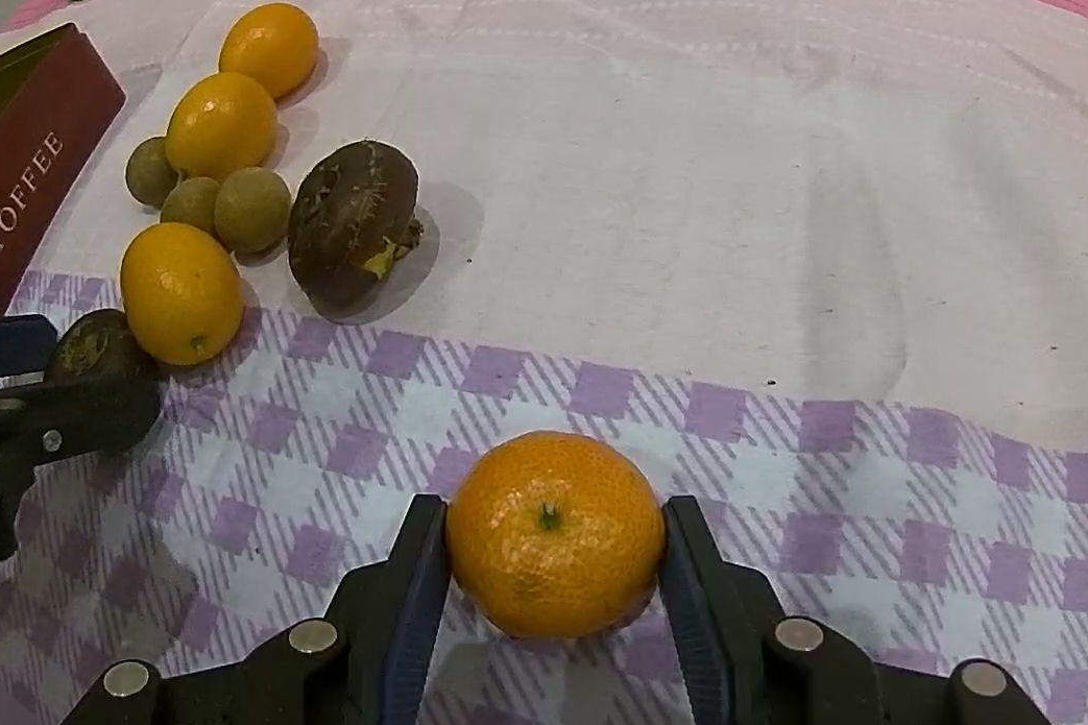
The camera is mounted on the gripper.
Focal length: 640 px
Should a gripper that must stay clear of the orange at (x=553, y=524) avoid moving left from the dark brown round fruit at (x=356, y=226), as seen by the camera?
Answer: No
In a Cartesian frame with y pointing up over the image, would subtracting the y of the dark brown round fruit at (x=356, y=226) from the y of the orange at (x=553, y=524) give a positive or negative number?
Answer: Negative
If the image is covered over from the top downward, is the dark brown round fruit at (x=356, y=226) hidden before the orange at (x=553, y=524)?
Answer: Yes
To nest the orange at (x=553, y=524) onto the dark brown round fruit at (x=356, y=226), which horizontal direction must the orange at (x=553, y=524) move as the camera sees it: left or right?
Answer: Left
